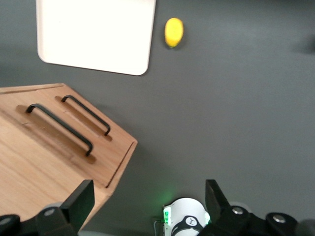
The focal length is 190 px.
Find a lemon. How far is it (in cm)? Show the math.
Position in the image: (173, 32)
Endpoints: (174, 17), (174, 47)
Span in the image = 47 - 17 = 30 px
Actual span ≈ 8.7 cm
Distance = focal length * actual span / span in the image = 190 * 8.7 / 30 = 55.1 cm
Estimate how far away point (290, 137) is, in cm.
68.2
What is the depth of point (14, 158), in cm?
37.9
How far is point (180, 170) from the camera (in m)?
0.742
